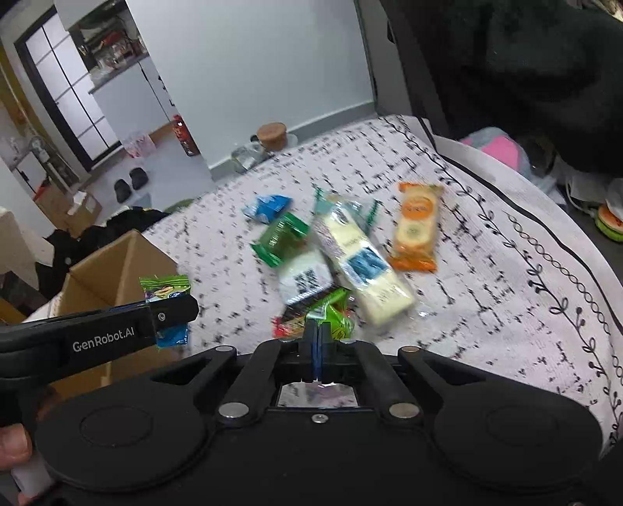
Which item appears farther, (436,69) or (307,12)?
(307,12)

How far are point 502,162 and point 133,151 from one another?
255.2 centimetres

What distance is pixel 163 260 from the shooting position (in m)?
0.310

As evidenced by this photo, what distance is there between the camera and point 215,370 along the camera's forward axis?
7.4cm

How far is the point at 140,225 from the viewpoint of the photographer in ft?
3.404

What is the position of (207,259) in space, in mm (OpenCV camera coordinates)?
(-149, 3, 365)

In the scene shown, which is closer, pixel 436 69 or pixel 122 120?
pixel 436 69

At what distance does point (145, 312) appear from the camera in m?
0.124

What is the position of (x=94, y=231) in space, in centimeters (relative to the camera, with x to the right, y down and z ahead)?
(-122.9, -14.0, 122.1)

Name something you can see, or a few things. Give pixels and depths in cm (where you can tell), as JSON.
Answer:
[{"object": "red wrapper", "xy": [287, 325], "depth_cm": 25.9}, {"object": "bright green packet", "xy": [335, 317]}]

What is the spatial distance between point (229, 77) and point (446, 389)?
4.608ft

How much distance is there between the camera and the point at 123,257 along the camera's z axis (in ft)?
0.996

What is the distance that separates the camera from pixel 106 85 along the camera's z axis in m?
1.588

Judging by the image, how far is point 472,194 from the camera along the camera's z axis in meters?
0.271

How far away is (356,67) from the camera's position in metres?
1.235

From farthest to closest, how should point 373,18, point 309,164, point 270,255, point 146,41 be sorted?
point 373,18 > point 146,41 > point 309,164 > point 270,255

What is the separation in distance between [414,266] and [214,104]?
129.2cm

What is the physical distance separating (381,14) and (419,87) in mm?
981
